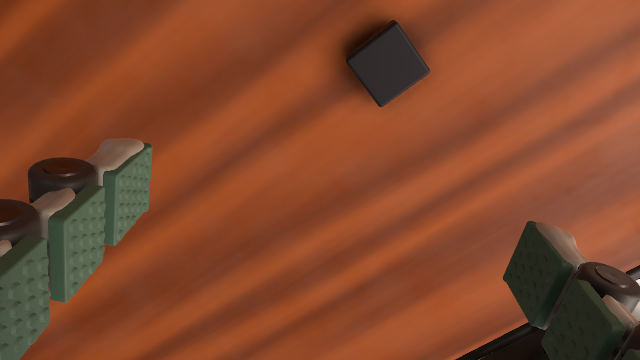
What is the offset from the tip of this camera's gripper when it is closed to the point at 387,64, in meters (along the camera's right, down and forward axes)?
(0.031, -0.073, 0.108)

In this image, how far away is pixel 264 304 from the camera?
345mm

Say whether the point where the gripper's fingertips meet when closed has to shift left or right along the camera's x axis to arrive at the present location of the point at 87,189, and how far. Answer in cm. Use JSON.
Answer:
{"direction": "left", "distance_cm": 5.9}

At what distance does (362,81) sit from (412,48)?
0.031m

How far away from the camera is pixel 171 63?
27.5 centimetres

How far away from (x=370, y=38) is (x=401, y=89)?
32 mm

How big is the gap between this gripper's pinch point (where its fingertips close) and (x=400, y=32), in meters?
0.139

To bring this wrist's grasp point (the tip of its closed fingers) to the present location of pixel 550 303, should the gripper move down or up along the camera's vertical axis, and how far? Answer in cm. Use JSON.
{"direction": "down", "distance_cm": 2.4}

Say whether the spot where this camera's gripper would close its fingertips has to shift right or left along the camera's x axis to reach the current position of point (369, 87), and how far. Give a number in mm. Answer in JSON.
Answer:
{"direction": "right", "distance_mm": 22}

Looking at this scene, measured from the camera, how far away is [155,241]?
1.069 feet

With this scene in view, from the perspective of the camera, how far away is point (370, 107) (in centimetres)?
28.2

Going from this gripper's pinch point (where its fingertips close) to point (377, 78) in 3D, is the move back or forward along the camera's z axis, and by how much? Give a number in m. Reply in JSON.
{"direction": "forward", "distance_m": 0.112}

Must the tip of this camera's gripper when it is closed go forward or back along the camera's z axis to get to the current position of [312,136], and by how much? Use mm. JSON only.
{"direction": "forward", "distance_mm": 142}

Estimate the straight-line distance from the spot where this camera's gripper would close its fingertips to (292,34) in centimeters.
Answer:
15.0

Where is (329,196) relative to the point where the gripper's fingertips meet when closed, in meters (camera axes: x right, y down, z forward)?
(0.001, 0.000, 0.158)

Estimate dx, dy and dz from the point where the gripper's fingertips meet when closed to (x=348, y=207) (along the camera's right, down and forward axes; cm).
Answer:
(1.3, 0.7, 16.1)

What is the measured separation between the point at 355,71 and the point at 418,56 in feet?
0.113

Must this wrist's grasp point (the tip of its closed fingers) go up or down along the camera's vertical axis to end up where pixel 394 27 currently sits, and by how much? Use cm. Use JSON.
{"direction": "up", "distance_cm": 9.0}

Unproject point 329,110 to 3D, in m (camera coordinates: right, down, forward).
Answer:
(0.006, -0.041, 0.284)

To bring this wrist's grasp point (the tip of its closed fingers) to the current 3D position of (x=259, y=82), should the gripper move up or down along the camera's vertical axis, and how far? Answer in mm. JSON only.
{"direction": "up", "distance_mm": 67}
